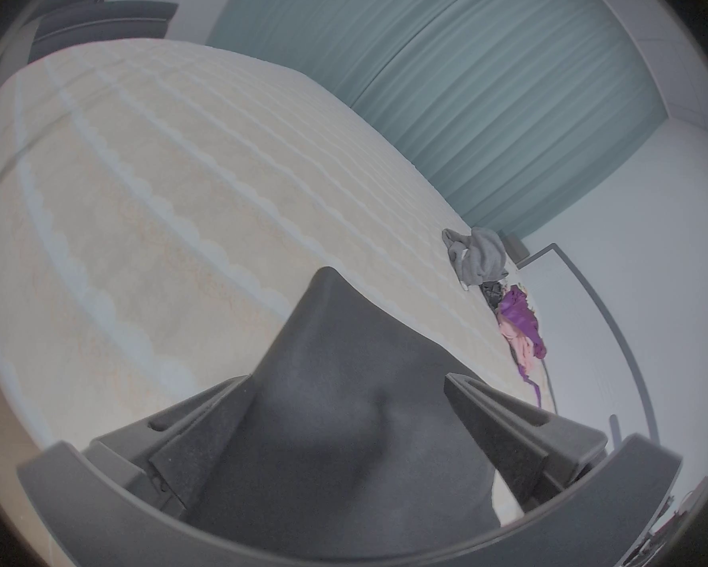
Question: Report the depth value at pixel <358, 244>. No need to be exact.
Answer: 25 cm.

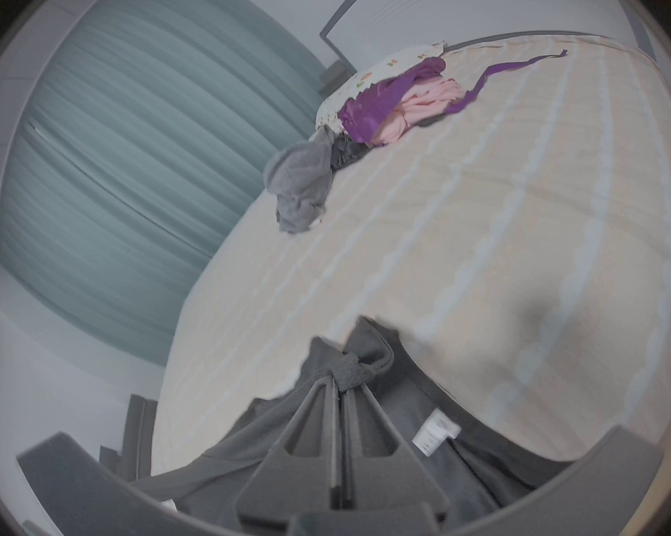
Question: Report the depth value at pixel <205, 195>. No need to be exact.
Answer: 128 cm.

